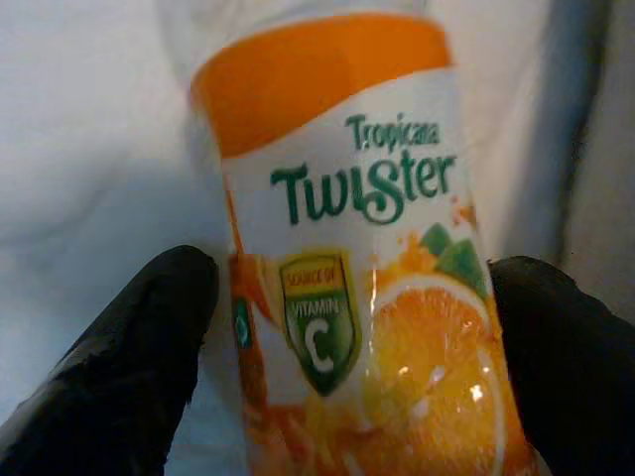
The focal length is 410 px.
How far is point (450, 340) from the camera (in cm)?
6.6
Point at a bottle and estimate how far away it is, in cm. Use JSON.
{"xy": [347, 248], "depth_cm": 6.6}
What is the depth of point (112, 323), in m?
0.066
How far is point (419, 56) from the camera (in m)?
0.073
